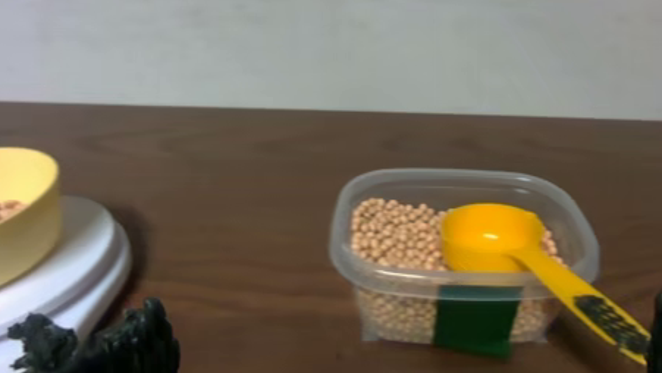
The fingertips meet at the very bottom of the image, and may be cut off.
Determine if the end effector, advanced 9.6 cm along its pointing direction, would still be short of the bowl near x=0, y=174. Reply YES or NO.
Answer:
YES
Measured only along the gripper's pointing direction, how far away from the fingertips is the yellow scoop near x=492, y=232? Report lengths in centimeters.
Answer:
18.7 cm
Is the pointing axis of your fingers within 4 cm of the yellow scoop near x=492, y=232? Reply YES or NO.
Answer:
NO
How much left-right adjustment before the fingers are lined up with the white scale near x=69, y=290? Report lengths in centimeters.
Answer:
Left by 20.2 cm
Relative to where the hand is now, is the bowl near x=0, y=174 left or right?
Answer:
Left
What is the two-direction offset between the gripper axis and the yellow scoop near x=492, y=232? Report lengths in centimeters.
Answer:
Right by 5.6 cm, down by 8.3 cm
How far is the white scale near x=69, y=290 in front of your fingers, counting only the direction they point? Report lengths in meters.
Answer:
0.158 m
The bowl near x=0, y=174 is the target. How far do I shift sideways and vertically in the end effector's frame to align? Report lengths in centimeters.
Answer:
Left by 27.9 cm, down by 6.1 cm
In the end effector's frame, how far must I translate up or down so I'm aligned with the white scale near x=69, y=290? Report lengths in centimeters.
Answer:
Down by 10.8 cm
